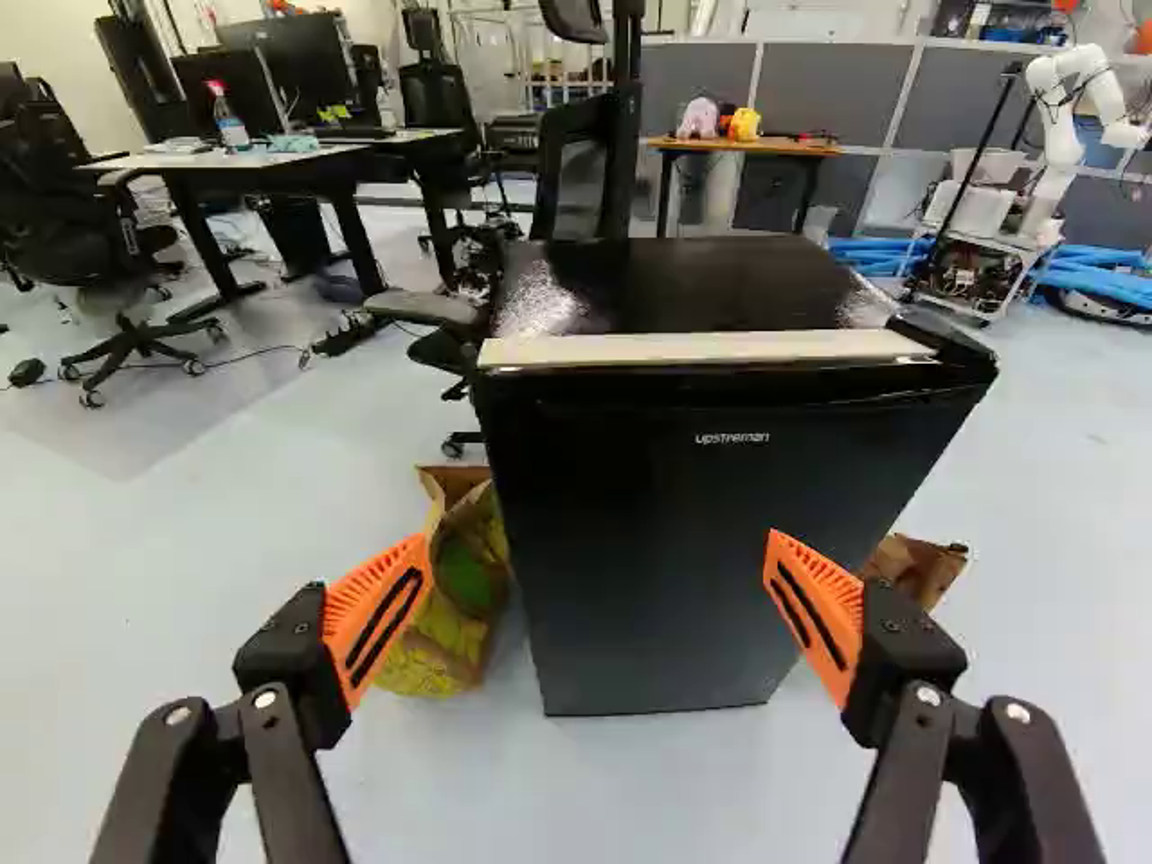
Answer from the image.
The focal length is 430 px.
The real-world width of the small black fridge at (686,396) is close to 45 centimeters.
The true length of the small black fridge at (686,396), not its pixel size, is 86 centimeters.
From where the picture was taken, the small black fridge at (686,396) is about 38 centimeters away.
